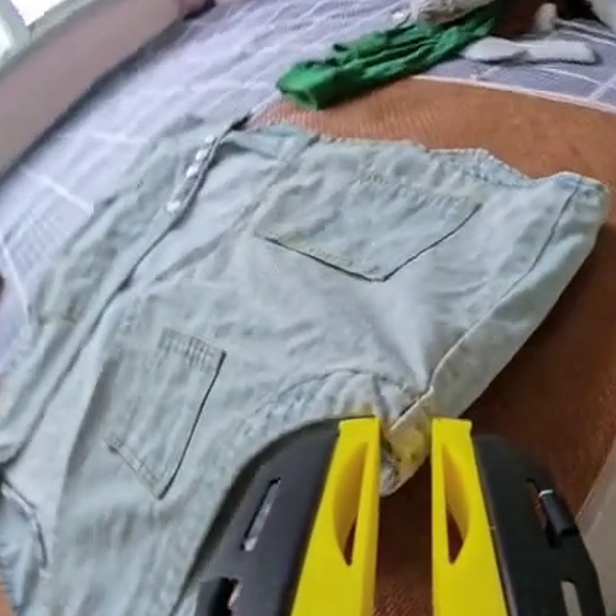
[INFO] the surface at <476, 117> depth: 0.638 m
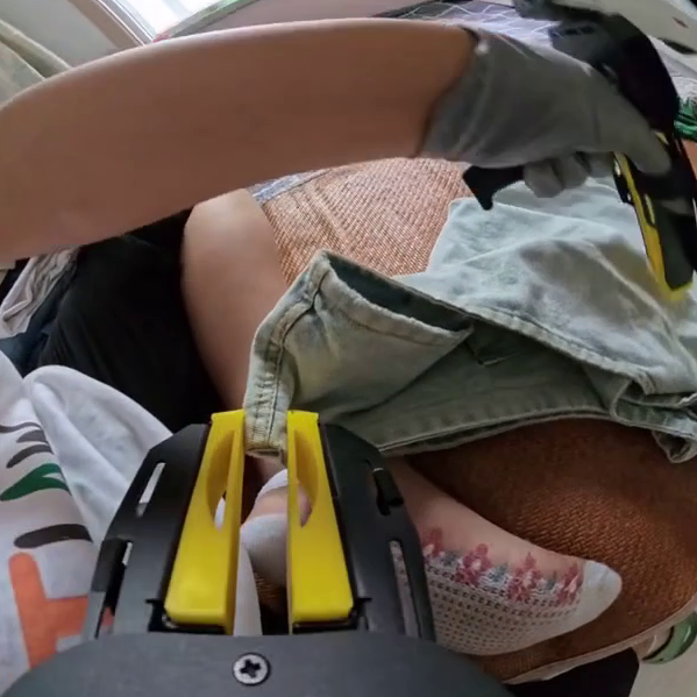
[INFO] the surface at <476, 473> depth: 0.322 m
